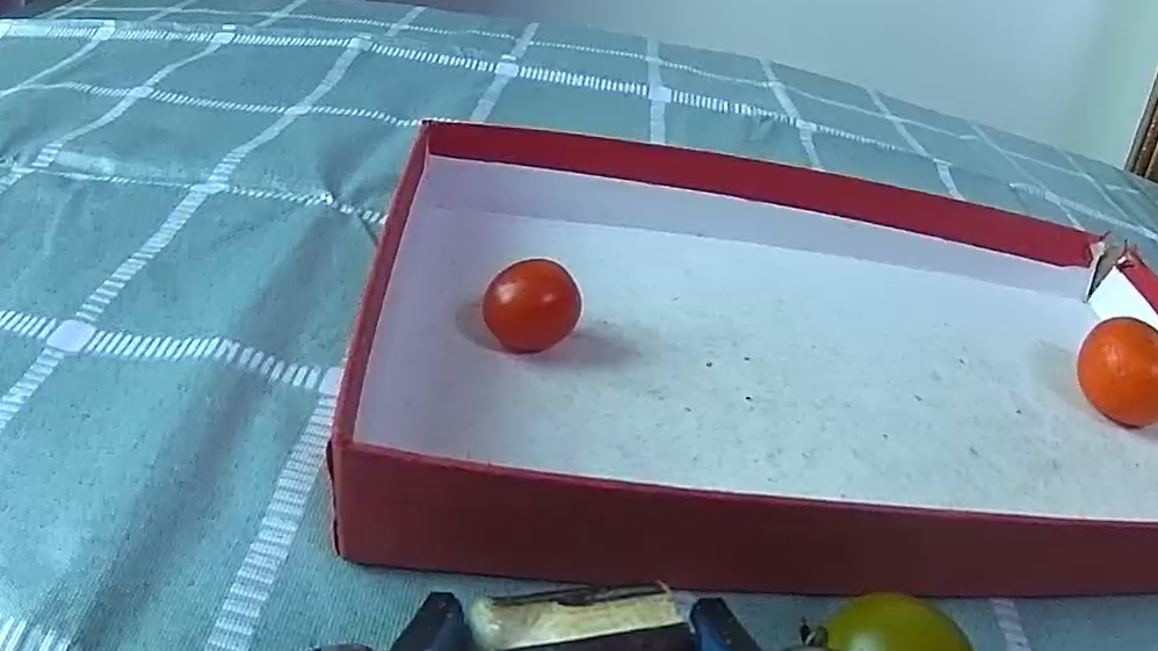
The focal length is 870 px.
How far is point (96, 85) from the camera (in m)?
0.398
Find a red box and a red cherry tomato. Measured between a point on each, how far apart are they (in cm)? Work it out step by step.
Red box: pixel (891, 422), depth ≈ 26.1 cm
Red cherry tomato: pixel (530, 302), depth ≈ 24.6 cm
Difference in the image plane ≈ 11.8 cm
Depth difference = 26.1 − 24.6 = 1.5 cm
Distance = √(difference in the image plane² + depth difference²) = √(11.8² + 1.5²) = 11.9 cm
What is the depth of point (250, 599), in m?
0.169
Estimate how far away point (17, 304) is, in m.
0.235
